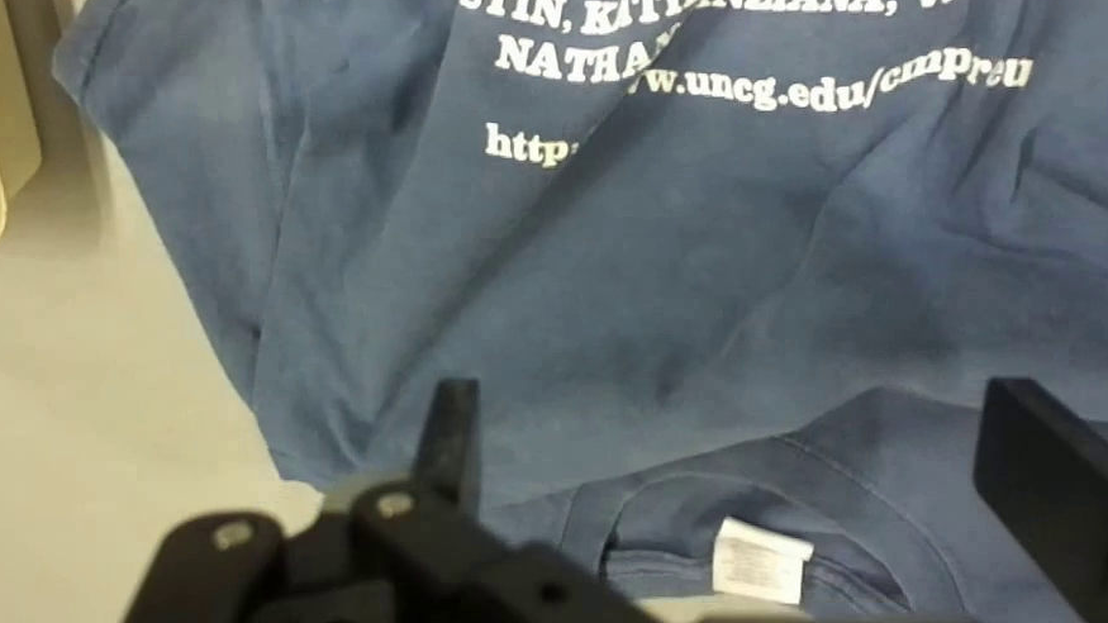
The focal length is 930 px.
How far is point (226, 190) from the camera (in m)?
0.395
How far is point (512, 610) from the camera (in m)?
0.089
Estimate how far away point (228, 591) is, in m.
0.098
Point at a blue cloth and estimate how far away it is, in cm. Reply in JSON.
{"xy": [708, 271], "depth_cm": 32.6}
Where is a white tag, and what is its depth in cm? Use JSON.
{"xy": [759, 562], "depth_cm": 36.9}
